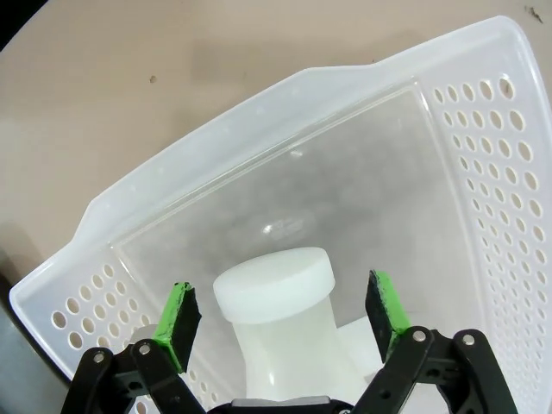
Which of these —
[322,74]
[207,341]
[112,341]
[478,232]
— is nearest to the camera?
[322,74]

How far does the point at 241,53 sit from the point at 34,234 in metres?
0.170

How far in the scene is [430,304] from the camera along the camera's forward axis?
0.571 feet

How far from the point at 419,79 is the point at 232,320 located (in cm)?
14.3

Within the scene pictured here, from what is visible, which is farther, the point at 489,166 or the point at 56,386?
the point at 56,386

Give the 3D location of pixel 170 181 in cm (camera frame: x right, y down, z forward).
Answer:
(-2.8, -0.9, 8.0)

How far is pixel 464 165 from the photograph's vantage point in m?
0.137

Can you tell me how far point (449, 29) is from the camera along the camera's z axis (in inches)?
5.01

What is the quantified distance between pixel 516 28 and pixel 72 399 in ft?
0.559

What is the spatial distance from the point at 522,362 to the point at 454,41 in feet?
0.637

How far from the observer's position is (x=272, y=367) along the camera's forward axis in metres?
0.125

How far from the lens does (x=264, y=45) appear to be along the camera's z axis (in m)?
0.132

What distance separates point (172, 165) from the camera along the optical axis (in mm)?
78

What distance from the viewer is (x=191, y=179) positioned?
0.268ft

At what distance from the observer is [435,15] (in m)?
0.125

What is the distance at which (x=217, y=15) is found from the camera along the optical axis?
127 mm

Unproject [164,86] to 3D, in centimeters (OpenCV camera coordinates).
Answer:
(-5.5, -6.3, 13.7)

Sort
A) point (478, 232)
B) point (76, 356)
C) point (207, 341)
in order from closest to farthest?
point (76, 356)
point (478, 232)
point (207, 341)

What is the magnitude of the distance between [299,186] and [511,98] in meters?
0.104

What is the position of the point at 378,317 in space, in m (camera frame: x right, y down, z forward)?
(0.041, 0.041, 0.117)

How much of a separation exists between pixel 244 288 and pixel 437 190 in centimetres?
11.2

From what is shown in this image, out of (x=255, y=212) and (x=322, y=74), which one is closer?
(x=322, y=74)
